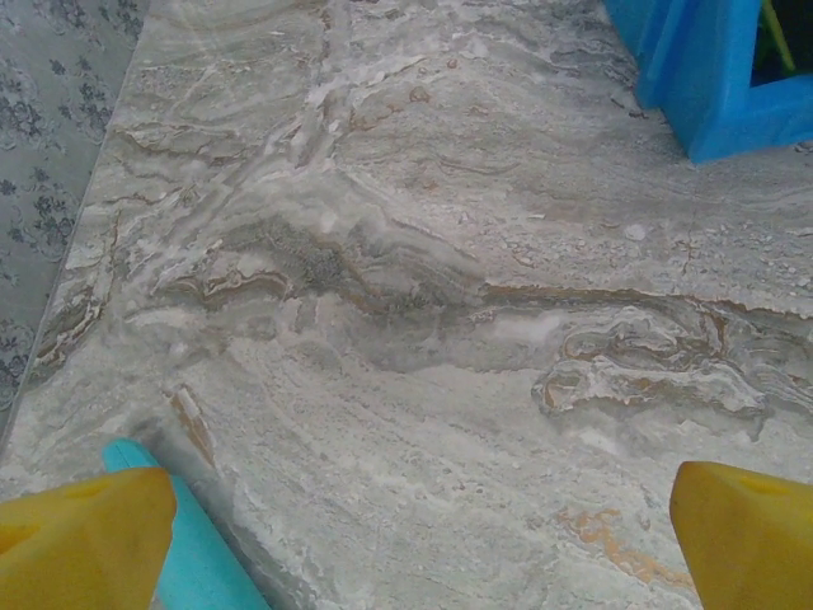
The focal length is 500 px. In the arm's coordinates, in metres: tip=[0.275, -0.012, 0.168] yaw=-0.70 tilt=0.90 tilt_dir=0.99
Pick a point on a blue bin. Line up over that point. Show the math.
Blue bin: at (690, 45)
Going straight down, the gripper lands at: (469, 522)
Gap right in the picture ≈ 0.120 m
Gap up in the picture ≈ 0.210 m
Picture right, in the arm's axes = (cos(yaw), sin(yaw)) = (cos(-0.70), sin(-0.70)) = (0.765, -0.644)
Picture up, in the arm's axes = (-sin(yaw), cos(yaw)) = (0.644, 0.765)
Move = gap right · picture right + gap up · picture up = 0.120 · (0.765, -0.644) + 0.210 · (0.644, 0.765) = (0.227, 0.083) m
Goal = tip + move = (0.275, -0.012) + (0.227, 0.083) = (0.502, 0.071) m
Length of the move = √(0.227² + 0.083²) = 0.242 m
Lined up to begin with (within 0.02 m)? 0.242 ≥ 0.02, so no
